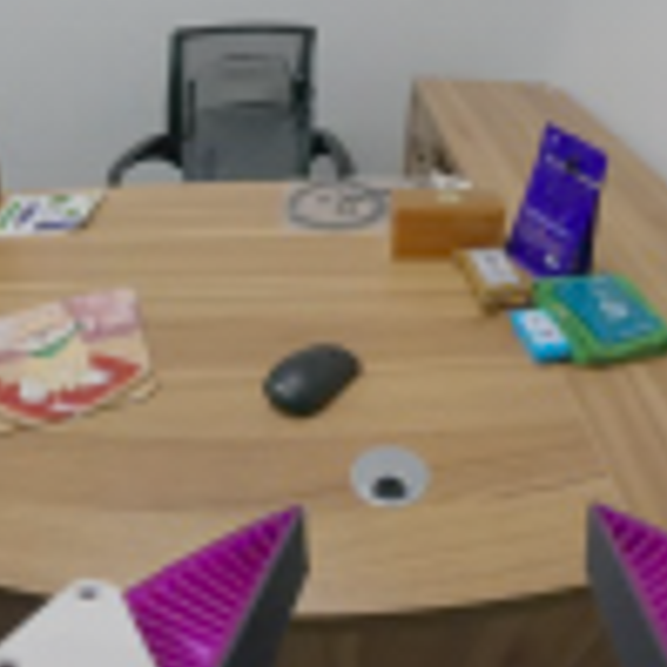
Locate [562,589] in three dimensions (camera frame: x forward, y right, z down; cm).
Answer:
(41.9, 17.5, 21.1)

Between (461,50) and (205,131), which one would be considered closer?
(205,131)

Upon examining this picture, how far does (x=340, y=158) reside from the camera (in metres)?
1.45

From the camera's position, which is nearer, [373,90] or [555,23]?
[555,23]

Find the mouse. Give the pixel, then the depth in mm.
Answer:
(313, 380), 572 mm

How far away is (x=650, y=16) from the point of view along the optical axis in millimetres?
1075

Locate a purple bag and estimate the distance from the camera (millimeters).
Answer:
[562, 198], 712 millimeters

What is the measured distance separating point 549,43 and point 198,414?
5.544 feet

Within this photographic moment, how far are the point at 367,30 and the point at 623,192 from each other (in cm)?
121.5

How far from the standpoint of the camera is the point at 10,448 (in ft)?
1.71

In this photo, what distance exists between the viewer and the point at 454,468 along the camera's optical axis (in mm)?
522

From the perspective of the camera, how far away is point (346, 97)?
198.6 cm

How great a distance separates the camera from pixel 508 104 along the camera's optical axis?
1.43 meters

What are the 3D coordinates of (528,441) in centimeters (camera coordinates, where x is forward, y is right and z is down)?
(54.4, 18.5, 10.7)

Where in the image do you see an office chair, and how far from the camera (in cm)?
(239, 97), 146.1 cm

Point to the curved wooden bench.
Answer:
(104, 488)

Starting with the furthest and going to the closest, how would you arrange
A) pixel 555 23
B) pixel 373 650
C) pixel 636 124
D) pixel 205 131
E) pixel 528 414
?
pixel 555 23 → pixel 205 131 → pixel 636 124 → pixel 528 414 → pixel 373 650

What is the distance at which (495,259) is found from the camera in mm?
742

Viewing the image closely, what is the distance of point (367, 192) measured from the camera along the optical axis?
0.96 meters

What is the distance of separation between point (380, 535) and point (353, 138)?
1833mm

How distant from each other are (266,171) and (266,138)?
0.09m
